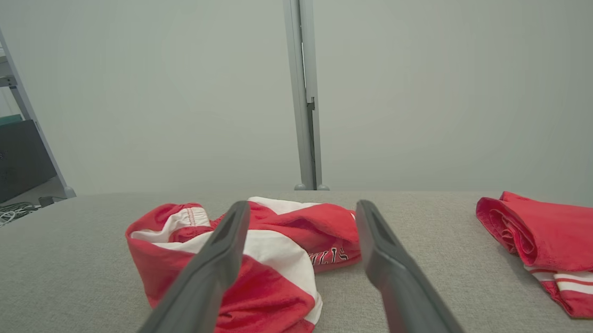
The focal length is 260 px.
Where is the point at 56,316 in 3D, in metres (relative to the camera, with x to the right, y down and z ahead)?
(-0.244, 0.152, 0.246)

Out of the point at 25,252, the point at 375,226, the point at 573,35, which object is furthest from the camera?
the point at 573,35

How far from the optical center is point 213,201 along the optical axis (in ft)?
1.560

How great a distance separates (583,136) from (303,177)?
2.391ft

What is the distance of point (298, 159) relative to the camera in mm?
825

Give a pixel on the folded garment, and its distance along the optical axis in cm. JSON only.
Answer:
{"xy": [563, 247], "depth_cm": 22.9}

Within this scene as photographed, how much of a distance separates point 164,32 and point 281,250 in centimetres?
79.8

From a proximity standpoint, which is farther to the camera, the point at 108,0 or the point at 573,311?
the point at 108,0

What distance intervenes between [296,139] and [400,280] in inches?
29.33

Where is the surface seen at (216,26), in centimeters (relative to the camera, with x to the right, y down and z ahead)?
(-22.1, -38.0, 73.5)

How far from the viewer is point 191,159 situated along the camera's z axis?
896 millimetres

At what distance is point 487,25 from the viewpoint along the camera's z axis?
59.7cm

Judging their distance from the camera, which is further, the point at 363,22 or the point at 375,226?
the point at 363,22

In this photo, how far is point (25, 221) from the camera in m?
0.488

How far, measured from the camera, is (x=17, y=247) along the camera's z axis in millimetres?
382

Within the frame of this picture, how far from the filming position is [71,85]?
880 millimetres

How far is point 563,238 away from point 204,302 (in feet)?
1.097

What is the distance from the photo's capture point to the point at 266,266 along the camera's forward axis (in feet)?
0.685
